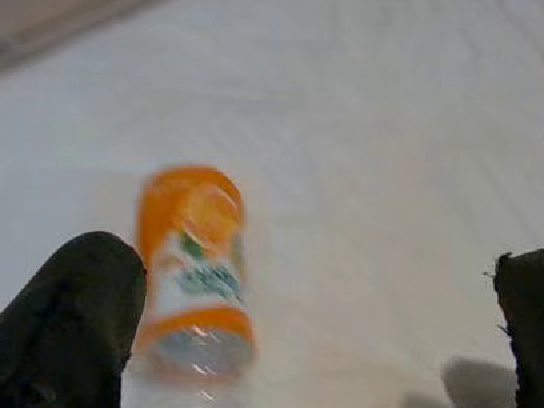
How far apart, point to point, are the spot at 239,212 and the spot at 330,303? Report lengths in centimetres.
7.6 cm
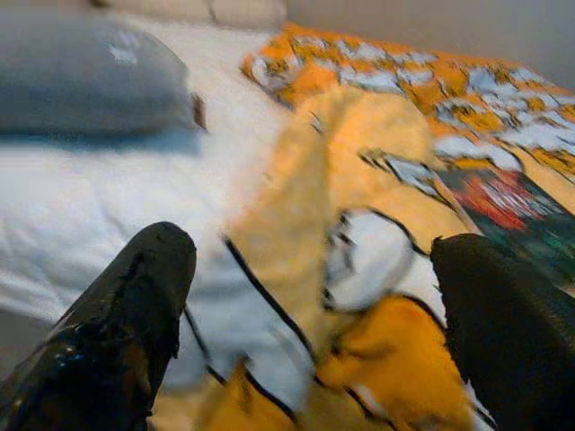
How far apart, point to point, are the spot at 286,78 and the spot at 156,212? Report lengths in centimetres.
39.7 cm
